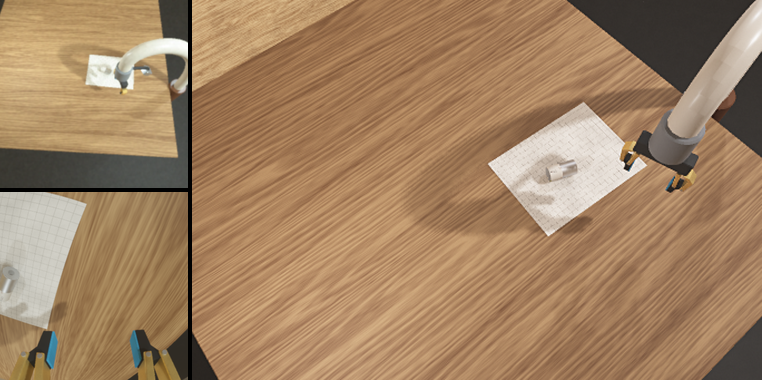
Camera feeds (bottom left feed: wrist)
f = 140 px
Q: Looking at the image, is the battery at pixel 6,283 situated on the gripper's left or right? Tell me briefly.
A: Hmm, left.
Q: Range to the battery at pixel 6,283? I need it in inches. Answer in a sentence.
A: I'd estimate 8.0 inches.
